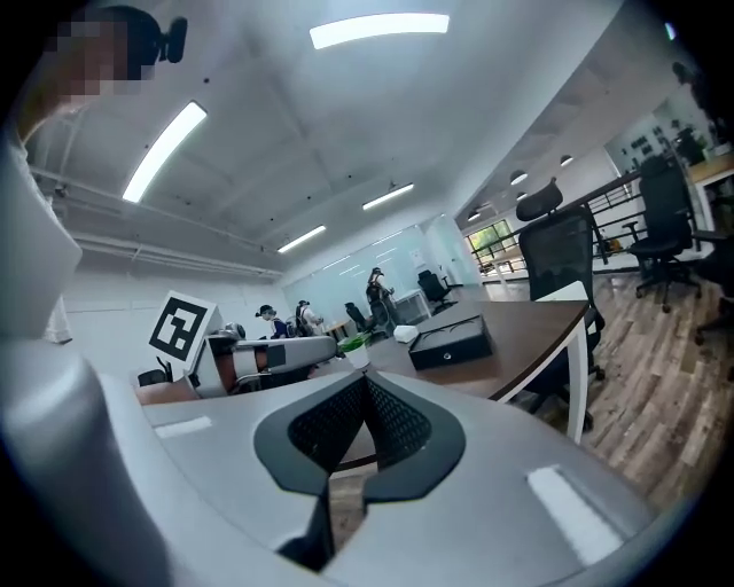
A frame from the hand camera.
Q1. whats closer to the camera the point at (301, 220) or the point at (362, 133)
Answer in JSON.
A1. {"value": "point at (362, 133)"}

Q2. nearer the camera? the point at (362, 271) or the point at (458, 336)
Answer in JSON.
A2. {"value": "point at (458, 336)"}

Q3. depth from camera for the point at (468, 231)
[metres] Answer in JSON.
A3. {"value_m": 4.52}

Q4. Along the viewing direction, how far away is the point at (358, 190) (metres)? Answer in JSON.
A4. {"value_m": 3.89}

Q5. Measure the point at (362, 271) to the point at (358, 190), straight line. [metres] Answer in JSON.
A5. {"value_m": 2.03}

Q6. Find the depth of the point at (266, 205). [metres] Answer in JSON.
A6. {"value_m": 3.15}

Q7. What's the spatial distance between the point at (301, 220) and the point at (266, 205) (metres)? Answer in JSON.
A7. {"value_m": 1.05}

